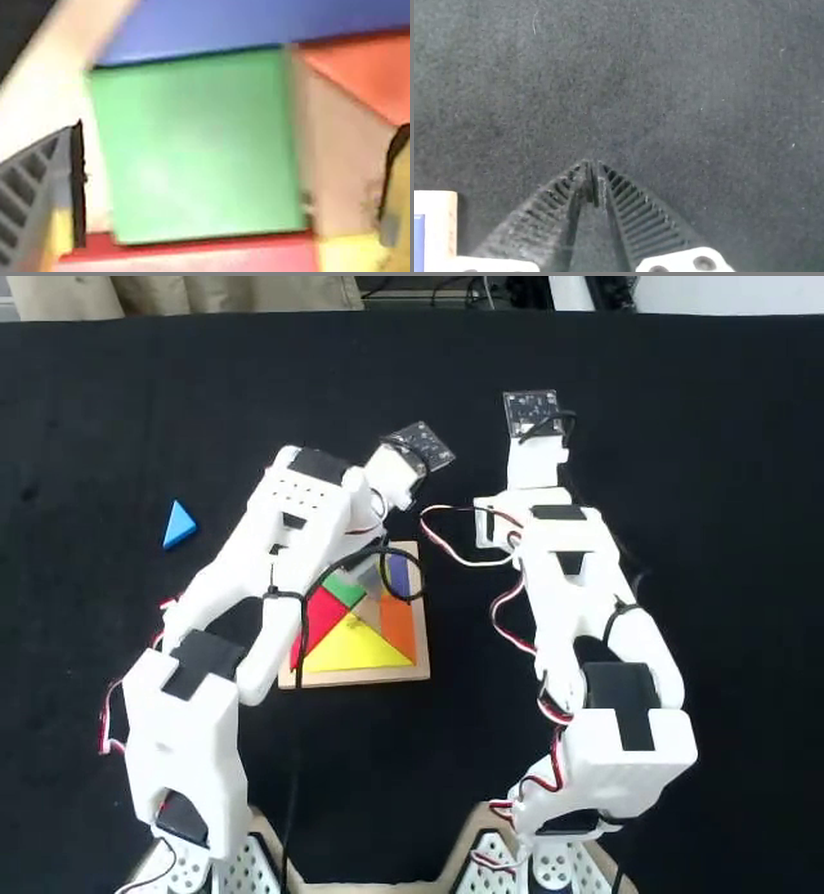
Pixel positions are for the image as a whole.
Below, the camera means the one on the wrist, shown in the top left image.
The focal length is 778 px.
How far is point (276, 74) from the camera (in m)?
0.13
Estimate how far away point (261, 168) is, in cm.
14.0
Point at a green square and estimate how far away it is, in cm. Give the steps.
Location: (196, 142)
Opposite edges: (104, 158), (295, 138)
Size in the image = sqrt((295 - 104)^2 + (158 - 138)^2) = 192 px
True size: about 3.4 cm
Depth = focal length * true size / size in the image = 778 * 3.4 / 192 = 13.8 cm
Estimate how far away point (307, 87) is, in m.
0.14
